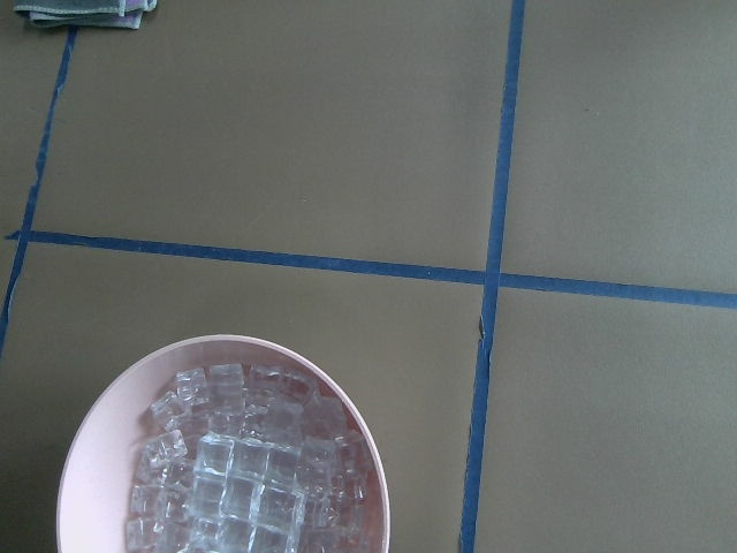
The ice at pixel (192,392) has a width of 2 cm.
